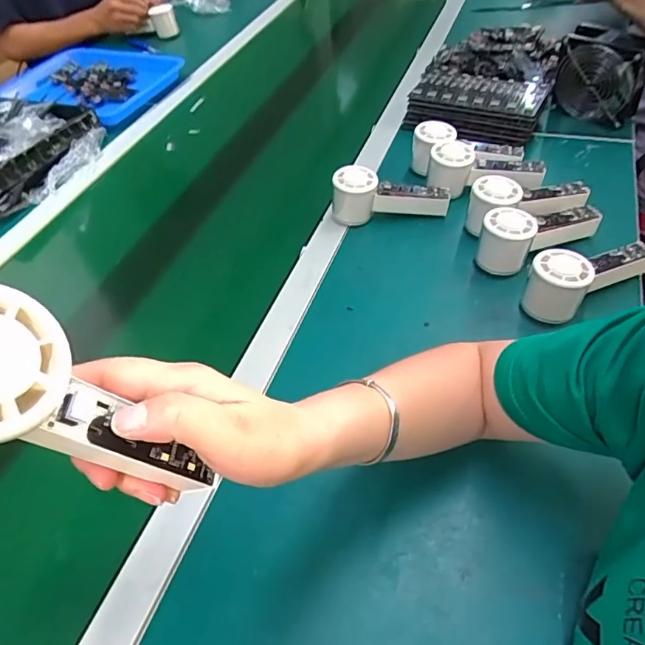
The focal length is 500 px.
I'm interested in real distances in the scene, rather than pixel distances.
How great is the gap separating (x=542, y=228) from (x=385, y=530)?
38.2cm

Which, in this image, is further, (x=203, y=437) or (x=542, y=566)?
(x=542, y=566)

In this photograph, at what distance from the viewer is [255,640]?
0.364 meters

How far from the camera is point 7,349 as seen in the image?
18.3 centimetres

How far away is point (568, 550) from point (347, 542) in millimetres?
170

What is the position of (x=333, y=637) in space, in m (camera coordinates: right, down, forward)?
(0.008, 0.233, 0.366)

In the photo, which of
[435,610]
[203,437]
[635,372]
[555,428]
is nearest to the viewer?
[203,437]

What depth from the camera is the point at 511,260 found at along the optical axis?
1.832 feet

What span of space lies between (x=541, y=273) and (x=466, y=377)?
0.191 metres

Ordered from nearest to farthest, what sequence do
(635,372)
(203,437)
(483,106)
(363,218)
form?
(203,437) < (635,372) < (363,218) < (483,106)

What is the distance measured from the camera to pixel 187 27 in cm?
129.1

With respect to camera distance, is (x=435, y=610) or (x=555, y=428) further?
(x=435, y=610)

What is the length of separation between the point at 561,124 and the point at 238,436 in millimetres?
799

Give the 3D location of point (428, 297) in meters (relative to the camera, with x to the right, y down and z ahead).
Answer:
(0.123, -0.030, 0.577)

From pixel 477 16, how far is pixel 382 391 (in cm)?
122.2

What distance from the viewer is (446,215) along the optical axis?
66.4 centimetres

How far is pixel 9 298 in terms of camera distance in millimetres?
190

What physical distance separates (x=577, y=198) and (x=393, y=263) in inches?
9.62

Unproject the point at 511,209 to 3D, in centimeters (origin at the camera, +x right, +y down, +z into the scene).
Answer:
(21.8, -12.9, 57.1)

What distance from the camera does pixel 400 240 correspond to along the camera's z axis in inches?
25.58

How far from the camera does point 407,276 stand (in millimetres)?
605

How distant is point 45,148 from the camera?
794mm
